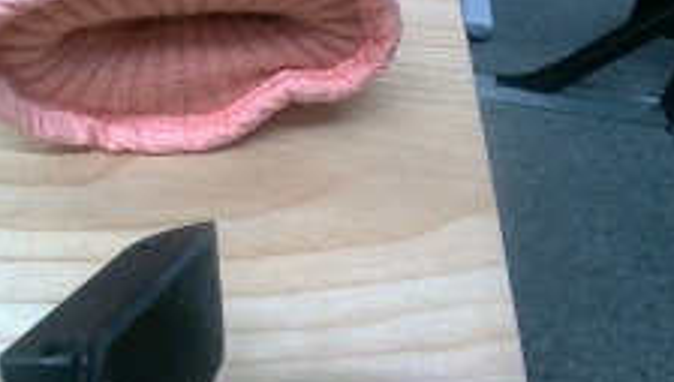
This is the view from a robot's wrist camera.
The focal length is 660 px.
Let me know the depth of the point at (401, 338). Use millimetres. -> Approx. 138mm.
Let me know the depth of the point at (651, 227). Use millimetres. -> Approx. 1017mm.
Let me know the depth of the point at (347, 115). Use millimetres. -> Approx. 190mm.
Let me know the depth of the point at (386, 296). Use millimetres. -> Approx. 145mm.
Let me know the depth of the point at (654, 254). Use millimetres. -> Approx. 974mm.
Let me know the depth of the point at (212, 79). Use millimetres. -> Approx. 167mm.
